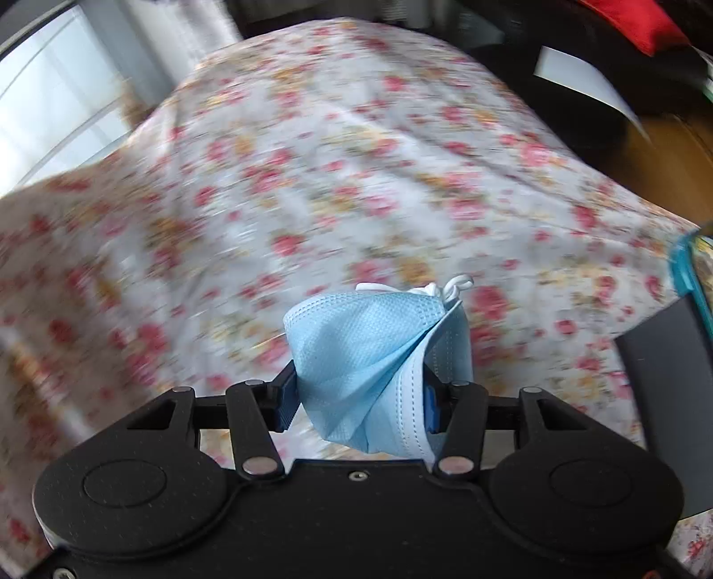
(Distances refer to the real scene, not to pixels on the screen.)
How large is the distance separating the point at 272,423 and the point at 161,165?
340mm

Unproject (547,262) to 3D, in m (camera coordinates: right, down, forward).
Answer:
(0.135, -0.020, 0.210)

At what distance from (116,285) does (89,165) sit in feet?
0.686

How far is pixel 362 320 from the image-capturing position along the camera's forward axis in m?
0.117

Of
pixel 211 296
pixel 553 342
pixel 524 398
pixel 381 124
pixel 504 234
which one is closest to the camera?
pixel 524 398

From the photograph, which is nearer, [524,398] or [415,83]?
[524,398]

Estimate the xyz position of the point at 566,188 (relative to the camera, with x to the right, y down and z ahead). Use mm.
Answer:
(178, -88, 235)

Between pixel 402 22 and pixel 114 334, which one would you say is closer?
pixel 114 334

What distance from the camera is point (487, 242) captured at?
0.725ft

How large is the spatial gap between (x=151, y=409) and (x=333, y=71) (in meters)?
0.342

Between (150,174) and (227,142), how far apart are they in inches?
4.00

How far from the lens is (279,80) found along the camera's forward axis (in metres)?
0.298

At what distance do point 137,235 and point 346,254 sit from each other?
0.185 meters

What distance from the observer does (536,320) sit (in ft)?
0.659

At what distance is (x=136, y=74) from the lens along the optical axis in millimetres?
688

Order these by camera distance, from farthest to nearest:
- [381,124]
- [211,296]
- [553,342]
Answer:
[381,124], [211,296], [553,342]

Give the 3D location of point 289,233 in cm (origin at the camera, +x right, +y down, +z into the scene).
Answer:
(-5.4, -4.5, 25.7)

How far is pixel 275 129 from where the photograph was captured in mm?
303

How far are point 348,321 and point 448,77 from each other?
329 millimetres

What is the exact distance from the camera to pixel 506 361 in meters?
0.195

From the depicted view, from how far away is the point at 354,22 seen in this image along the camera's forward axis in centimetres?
33.2

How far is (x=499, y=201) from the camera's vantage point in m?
0.231

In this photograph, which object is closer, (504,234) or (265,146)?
(504,234)
